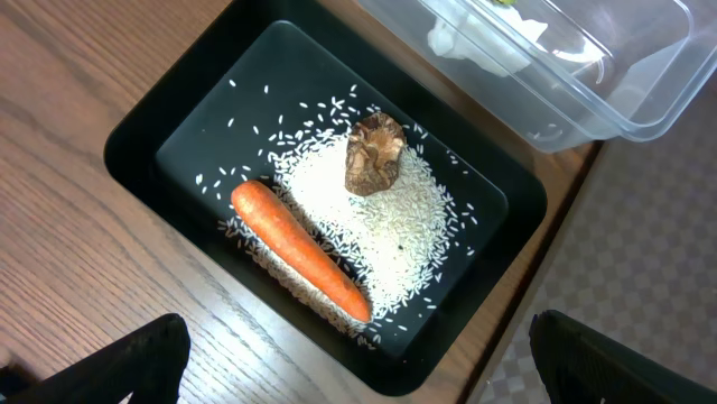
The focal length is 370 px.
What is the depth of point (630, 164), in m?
0.30
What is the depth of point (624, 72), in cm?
29.4
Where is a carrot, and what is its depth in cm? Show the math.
Pixel: (262, 211)
Endpoints: (239, 185), (358, 320)
Apparent size = sqrt((358 - 239)^2 + (320 - 185)^2) = 180 px
True size: about 13.0 cm
Depth = focal length * true size / apparent size = 370 * 13.0 / 180 = 26.7 cm
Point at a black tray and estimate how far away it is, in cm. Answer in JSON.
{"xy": [277, 44], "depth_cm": 29.6}
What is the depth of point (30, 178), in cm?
27.6
